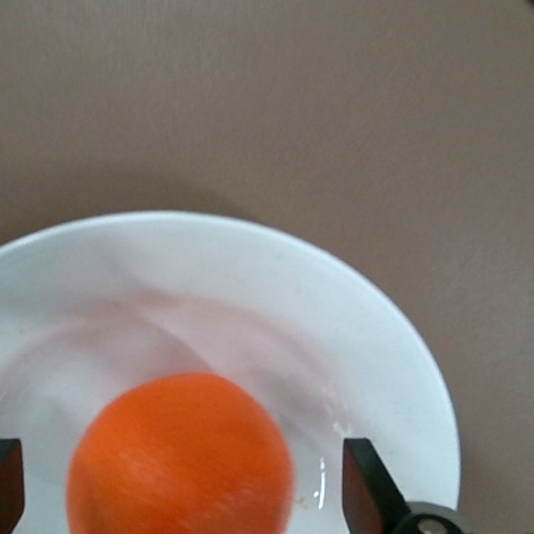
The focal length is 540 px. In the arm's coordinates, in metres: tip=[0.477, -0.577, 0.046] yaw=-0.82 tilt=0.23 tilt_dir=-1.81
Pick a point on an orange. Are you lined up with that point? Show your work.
Orange: at (179, 474)
Going straight down, the gripper lands at: (184, 449)
Offset right in the image ≈ -0.002 m
Offset up in the image ≈ 0.002 m
Image right, in the arm's axes = (cos(yaw), sin(yaw)) = (cos(-0.82), sin(-0.82)) = (0.682, -0.731)
Image up, in the arm's axes = (-sin(yaw), cos(yaw)) = (0.731, 0.682)
Move = offset right × image right + offset up × image up = -0.002 × (0.682, -0.731) + 0.002 × (0.731, 0.682) = (0.000, 0.003) m
Goal = tip + move = (0.477, -0.577) + (0.000, 0.003) = (0.477, -0.574) m
Distance to move = √(0.000² + 0.003²) = 0.003 m
Lined up (within 0.02 m)? 0.003 < 0.02, so yes
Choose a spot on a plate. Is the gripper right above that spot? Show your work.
Plate: at (46, 322)
Going straight down, the gripper lands at: (184, 449)
Offset right in the image ≈ -0.044 m
Offset up in the image ≈ 0.029 m
Image right, in the arm's axes = (cos(yaw), sin(yaw)) = (cos(-0.82), sin(-0.82)) = (0.682, -0.731)
Image up, in the arm's axes = (-sin(yaw), cos(yaw)) = (0.731, 0.682)
Move = offset right × image right + offset up × image up = -0.044 × (0.682, -0.731) + 0.029 × (0.731, 0.682) = (-0.009, 0.052) m
Goal = tip + move = (0.477, -0.577) + (-0.009, 0.052) = (0.468, -0.525) m
Distance to move = √((-0.009)² + 0.052²) = 0.053 m
Lined up (within 0.02 m)? 0.053 ≥ 0.02, so no
